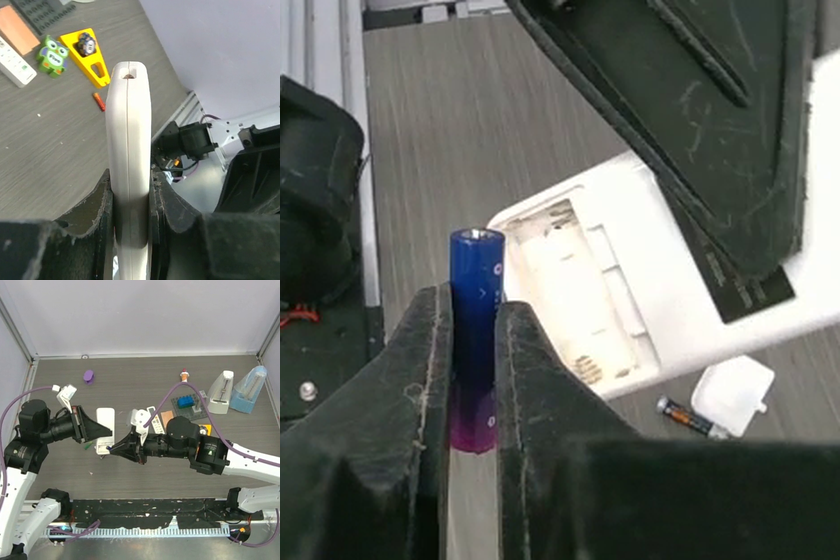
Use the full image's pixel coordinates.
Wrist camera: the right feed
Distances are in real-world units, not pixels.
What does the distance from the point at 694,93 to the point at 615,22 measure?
0.023 m

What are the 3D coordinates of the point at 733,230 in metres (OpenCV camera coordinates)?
(0.036, -0.011, 0.165)

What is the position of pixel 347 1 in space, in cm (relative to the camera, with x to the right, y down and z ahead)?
(-18.5, -24.2, 64.1)

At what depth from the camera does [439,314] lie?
0.127 m

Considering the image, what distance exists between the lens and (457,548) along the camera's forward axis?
0.432 meters

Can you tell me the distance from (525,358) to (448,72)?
0.533 m

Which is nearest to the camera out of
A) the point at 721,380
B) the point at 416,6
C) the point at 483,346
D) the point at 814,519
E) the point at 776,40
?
the point at 814,519

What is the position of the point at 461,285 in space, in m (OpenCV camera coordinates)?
(-0.018, 0.001, 0.136)

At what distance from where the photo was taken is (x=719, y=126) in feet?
0.534

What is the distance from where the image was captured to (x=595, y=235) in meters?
0.188

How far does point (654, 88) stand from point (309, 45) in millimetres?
527

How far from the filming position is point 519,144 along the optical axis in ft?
1.869

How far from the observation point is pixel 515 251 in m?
0.196

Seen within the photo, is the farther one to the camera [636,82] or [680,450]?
[636,82]

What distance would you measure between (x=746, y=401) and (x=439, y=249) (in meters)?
0.217

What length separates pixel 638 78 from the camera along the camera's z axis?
166mm

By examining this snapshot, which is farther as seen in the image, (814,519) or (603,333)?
(603,333)

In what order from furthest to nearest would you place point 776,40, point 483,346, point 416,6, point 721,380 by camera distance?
point 416,6 → point 721,380 → point 776,40 → point 483,346

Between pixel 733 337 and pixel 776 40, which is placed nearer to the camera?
pixel 776 40

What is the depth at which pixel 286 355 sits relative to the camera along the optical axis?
468 mm

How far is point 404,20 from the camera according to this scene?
656 millimetres

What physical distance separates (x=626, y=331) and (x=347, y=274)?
331 millimetres

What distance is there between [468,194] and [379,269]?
0.084 m
